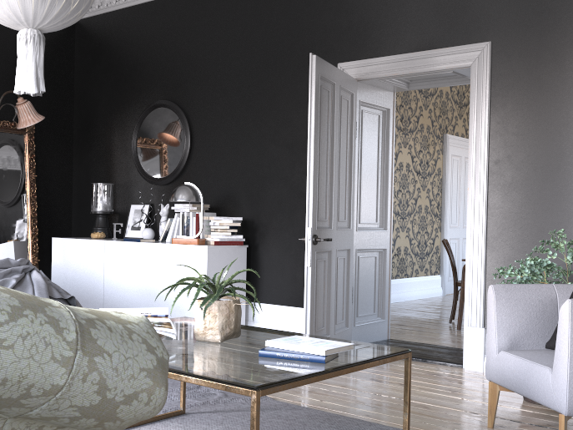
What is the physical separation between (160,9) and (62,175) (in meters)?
2.36

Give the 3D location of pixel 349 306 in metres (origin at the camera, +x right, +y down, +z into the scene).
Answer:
(0.55, 0.80, 6.44)

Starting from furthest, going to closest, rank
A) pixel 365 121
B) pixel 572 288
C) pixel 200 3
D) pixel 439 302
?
pixel 439 302, pixel 200 3, pixel 365 121, pixel 572 288

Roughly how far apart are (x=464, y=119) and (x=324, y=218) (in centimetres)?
720

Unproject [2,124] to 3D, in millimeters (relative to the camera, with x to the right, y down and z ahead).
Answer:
(-3184, -1013, 8171)

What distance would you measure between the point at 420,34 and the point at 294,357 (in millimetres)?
3931

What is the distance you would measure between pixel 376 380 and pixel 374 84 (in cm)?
274

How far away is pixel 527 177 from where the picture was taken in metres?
5.60

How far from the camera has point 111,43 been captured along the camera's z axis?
338 inches

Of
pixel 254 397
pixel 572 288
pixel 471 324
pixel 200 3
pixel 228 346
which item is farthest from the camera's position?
pixel 200 3

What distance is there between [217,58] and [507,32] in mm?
2998

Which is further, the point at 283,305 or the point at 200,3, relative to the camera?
the point at 200,3

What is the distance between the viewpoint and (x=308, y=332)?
5533 millimetres

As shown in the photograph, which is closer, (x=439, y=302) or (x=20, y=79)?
(x=20, y=79)

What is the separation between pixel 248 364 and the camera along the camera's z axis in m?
2.87

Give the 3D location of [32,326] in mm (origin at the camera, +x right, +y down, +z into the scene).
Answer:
(-402, 176, 1150)

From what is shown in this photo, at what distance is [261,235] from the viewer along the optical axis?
7.14 metres

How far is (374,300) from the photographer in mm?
6949

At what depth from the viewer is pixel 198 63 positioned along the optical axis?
7705mm

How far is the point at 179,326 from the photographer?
3840 mm

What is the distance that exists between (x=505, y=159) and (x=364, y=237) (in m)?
1.52

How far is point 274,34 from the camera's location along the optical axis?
709 cm

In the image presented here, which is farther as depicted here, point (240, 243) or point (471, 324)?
point (240, 243)
